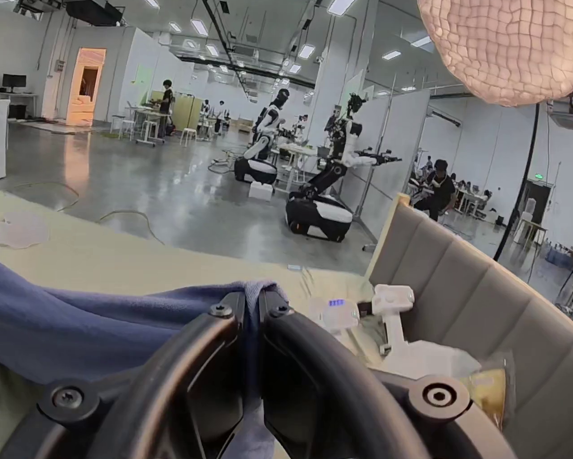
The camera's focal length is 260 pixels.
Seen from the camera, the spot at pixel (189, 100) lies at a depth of five hundred seventy-two centimetres.
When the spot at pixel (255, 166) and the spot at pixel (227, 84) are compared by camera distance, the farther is the spot at pixel (227, 84).
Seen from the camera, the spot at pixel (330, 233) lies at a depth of two hundred sixty-five centimetres.
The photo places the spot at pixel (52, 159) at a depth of two hundred forty-nine centimetres.
